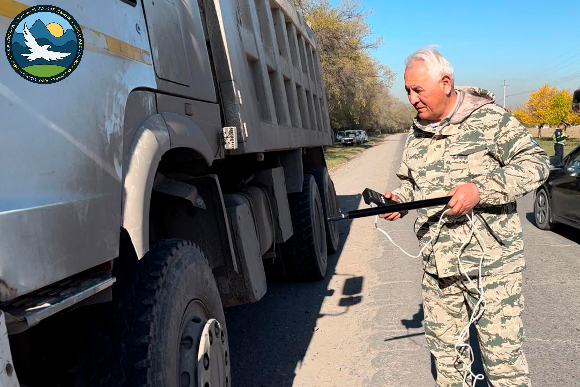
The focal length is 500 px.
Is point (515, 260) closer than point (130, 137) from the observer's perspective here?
No

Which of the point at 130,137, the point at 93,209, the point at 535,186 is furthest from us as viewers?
the point at 535,186

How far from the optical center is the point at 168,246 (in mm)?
2111

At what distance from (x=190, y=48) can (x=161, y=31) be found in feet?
1.01

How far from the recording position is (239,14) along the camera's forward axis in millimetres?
3307

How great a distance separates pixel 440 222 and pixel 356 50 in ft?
92.9

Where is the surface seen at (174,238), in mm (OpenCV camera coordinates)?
(-530, 207, 2318)

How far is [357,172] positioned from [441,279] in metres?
17.8

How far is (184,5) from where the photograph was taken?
2549mm

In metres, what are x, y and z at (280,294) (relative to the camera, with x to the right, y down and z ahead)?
(-0.10, 1.06, 5.29)

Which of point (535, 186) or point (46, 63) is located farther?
point (535, 186)

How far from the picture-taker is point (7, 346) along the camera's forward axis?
1.16 metres

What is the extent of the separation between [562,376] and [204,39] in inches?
120

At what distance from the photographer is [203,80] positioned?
2619mm

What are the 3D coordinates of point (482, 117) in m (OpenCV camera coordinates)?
(0.90, -0.35, 2.36)

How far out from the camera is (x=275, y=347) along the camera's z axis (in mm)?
4027

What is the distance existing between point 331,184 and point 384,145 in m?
47.0

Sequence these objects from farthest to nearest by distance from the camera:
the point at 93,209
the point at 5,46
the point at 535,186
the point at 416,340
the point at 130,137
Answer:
1. the point at 416,340
2. the point at 535,186
3. the point at 130,137
4. the point at 93,209
5. the point at 5,46

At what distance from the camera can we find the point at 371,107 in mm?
47562

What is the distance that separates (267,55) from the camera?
3996mm

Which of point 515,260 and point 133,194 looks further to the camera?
point 515,260

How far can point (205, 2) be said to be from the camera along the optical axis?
114 inches

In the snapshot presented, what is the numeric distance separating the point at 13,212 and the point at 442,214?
186cm
